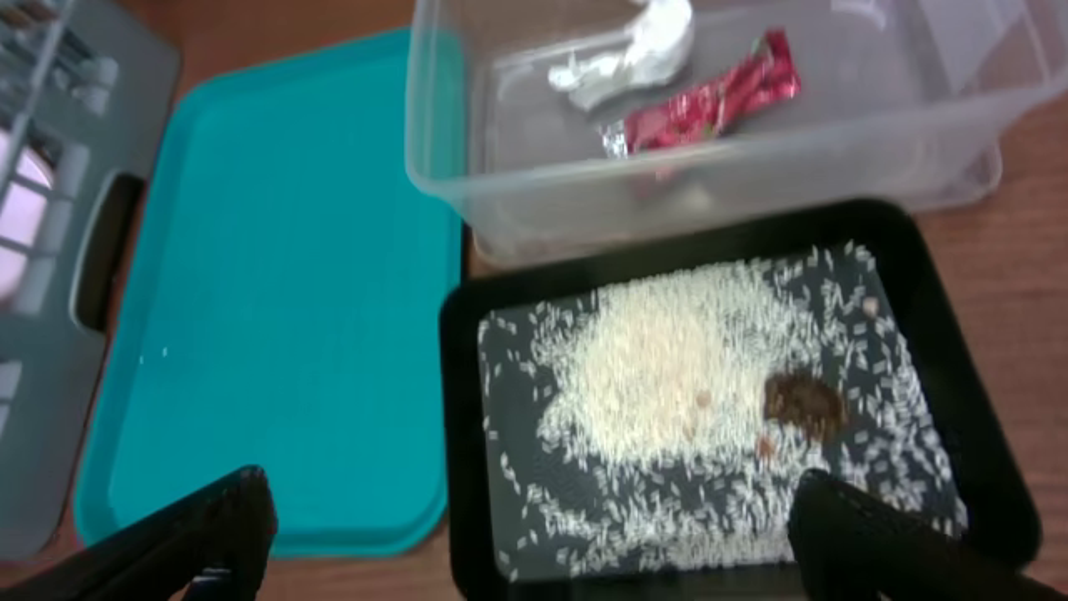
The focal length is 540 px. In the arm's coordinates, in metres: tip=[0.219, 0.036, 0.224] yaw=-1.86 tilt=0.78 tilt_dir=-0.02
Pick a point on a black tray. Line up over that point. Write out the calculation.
Black tray: pixel (865, 222)
Going straight down, the gripper lands at: (631, 485)
Error right in the picture ~ 0.139 m
Error up in the picture ~ 0.143 m
Picture right, in the arm's axes = (cos(yaw), sin(yaw)) = (cos(-1.86), sin(-1.86)) = (-0.285, -0.958)
Picture up, in the arm's axes = (-sin(yaw), cos(yaw)) = (0.958, -0.285)
Move = error right * picture right + error up * picture up = 0.139 * (-0.285, -0.958) + 0.143 * (0.958, -0.285) = (0.097, -0.174) m
New position = tip + move = (0.219, 0.036) + (0.097, -0.174) = (0.316, -0.138) m
Length of the move = sqrt(0.097**2 + (-0.174)**2) = 0.199 m
Lined up to begin with (within 0.02 m)? 0.199 >= 0.02, so no
